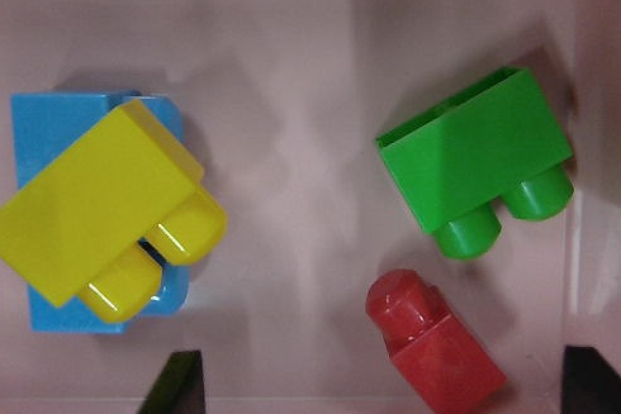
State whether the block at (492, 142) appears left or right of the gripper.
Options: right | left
right
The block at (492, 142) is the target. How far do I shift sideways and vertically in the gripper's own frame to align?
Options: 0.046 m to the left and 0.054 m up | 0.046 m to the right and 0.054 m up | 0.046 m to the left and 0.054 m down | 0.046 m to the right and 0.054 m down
0.046 m to the right and 0.054 m up
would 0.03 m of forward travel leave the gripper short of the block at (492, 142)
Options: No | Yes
Yes
